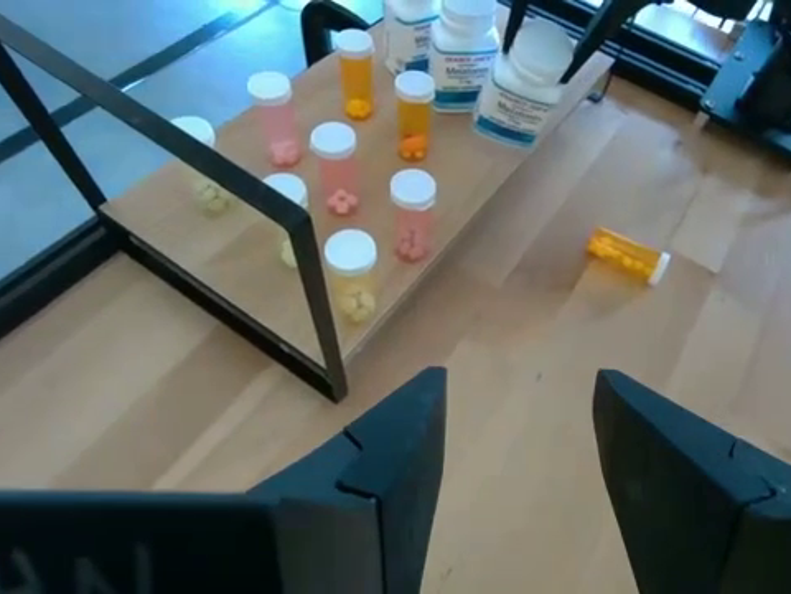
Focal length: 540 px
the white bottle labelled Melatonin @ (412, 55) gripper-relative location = Left 6 centimeters, then up 10 centimeters, then forward 38 centimeters
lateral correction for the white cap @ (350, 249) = Left
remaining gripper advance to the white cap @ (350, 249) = 18 centimeters
